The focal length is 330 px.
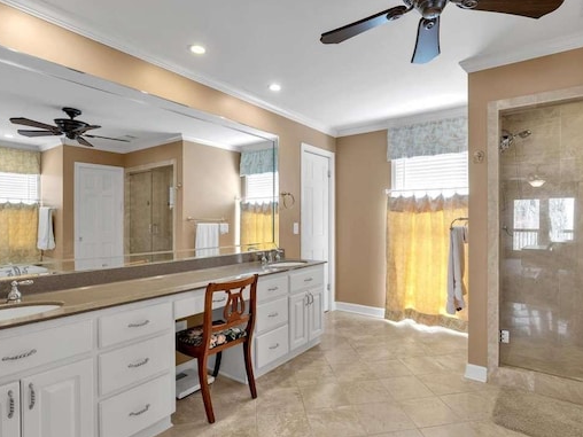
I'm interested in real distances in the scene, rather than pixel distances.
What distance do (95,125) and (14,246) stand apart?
910 millimetres

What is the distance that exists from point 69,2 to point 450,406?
3.43m

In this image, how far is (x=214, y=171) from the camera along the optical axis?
3.08 meters

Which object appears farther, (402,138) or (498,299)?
(402,138)

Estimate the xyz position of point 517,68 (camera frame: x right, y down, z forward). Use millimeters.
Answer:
(1716, -1142, 2418)

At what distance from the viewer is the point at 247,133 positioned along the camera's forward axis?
331 cm

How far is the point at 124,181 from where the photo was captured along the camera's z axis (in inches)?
97.9

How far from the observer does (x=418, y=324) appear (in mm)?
3826

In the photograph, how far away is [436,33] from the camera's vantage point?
1665mm

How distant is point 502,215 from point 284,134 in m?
2.34

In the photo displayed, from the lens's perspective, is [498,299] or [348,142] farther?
[348,142]

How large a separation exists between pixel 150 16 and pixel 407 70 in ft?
6.37

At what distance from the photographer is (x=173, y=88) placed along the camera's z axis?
8.85 feet

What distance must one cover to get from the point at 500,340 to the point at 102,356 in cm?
275

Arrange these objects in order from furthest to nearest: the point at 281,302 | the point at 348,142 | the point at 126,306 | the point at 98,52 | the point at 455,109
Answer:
the point at 348,142
the point at 455,109
the point at 281,302
the point at 98,52
the point at 126,306

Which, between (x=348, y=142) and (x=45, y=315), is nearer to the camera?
(x=45, y=315)

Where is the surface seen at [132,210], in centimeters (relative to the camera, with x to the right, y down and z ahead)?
(-116, -6, 252)

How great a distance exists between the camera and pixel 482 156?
2518mm

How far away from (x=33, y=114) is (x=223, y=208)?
148 centimetres

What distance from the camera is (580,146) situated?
235 cm

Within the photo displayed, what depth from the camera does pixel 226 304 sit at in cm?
219

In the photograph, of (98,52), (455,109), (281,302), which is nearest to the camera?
(98,52)

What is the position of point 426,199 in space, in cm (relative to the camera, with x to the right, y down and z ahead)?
(160, -23, 380)
